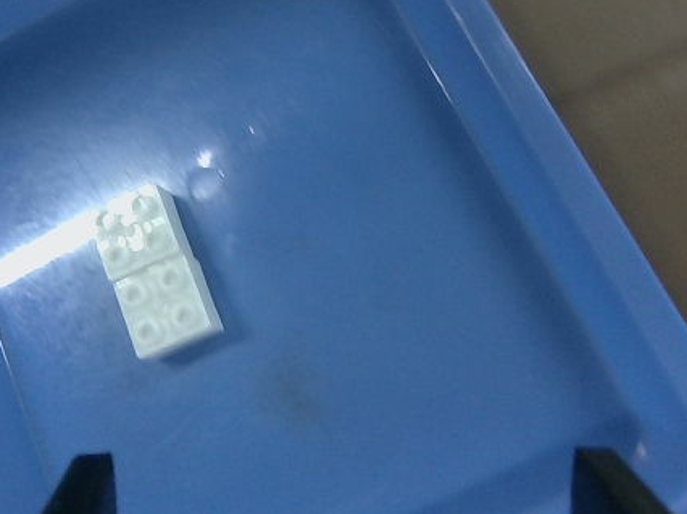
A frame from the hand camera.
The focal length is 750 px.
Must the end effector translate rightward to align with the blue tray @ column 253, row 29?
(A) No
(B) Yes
A
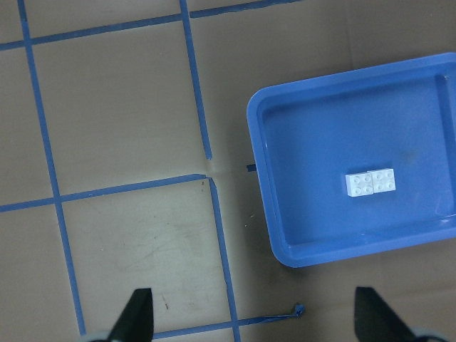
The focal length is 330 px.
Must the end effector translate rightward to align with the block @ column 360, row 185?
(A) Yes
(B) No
A
